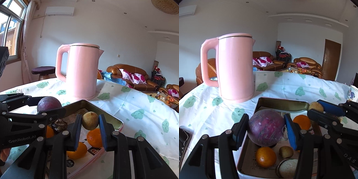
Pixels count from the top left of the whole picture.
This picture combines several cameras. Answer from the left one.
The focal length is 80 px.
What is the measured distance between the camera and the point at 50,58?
6.788ft

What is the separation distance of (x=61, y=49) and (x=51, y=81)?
0.642 ft

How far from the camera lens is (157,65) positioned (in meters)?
3.182

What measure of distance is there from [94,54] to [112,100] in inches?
8.28

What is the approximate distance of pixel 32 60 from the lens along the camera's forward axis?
1.891m

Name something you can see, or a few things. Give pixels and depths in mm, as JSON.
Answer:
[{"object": "purple fruit", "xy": [49, 104], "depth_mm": 130}, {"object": "tall pink kettle", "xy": [83, 71], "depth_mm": 311}, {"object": "dark shrivelled fruit", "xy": [59, 126], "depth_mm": 173}, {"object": "tray", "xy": [102, 110], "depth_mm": 226}]

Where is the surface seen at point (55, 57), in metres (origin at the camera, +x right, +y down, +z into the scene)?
(-0.944, -0.920, 2.103)

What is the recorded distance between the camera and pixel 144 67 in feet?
10.448

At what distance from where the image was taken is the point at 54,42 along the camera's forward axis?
1.921 m

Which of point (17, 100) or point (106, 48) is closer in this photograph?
point (17, 100)

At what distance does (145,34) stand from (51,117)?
14.274 feet

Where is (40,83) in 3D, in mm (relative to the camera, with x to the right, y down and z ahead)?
(-260, -37, 392)

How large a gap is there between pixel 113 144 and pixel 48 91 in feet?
1.282

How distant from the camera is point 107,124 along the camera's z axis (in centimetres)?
9.3

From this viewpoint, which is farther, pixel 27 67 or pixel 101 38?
pixel 101 38

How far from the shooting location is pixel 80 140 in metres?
0.174

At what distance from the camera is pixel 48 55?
2.012 m

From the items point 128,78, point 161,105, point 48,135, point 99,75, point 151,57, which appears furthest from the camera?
point 151,57
